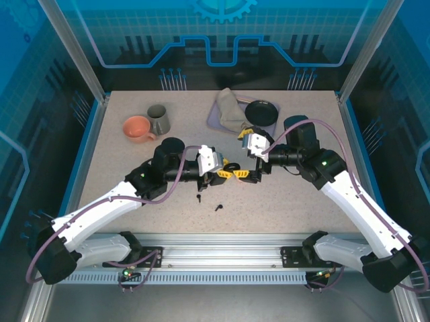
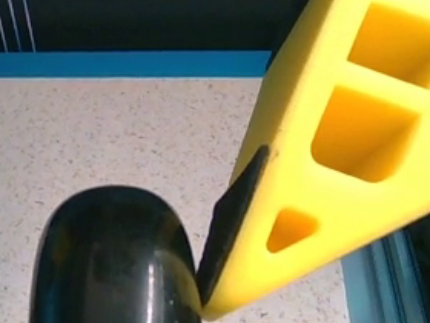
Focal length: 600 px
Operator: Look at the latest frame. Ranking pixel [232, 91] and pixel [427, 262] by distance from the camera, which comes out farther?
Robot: Pixel [232, 91]
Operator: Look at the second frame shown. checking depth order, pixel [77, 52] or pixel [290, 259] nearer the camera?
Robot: Pixel [290, 259]
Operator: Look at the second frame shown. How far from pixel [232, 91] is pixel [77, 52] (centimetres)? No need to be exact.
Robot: 21 cm
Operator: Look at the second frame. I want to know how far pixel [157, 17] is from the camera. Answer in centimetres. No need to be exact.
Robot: 69 cm
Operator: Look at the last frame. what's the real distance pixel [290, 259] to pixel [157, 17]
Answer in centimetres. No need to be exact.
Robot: 65 cm
